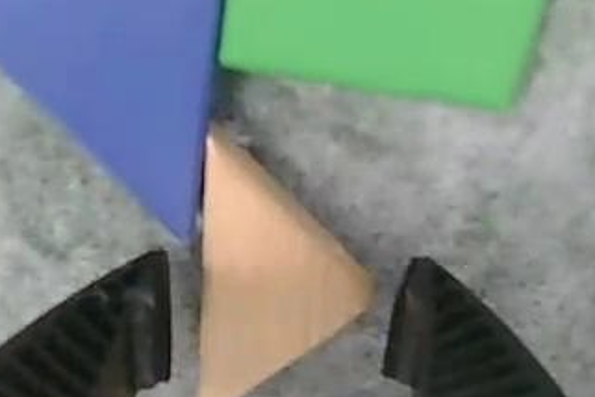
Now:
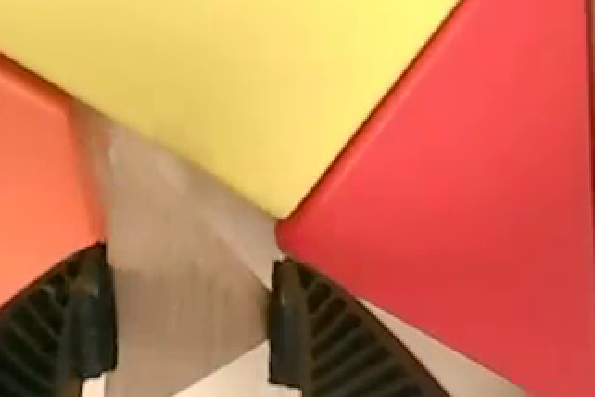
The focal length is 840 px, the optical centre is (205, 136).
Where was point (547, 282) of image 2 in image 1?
out of view
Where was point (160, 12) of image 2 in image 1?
out of view
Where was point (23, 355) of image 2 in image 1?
on the gripper
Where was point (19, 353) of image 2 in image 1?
on the gripper
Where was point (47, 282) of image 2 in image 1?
on the gripper
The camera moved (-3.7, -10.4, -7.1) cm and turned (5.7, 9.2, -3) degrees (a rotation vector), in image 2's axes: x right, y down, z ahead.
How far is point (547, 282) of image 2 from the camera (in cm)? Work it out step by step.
In image 1: out of view, so can't triangulate
Estimated depth ~ 13.7 cm
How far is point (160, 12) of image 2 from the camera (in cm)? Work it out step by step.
In image 1: out of view, so can't triangulate
Estimated depth ~ 11.8 cm
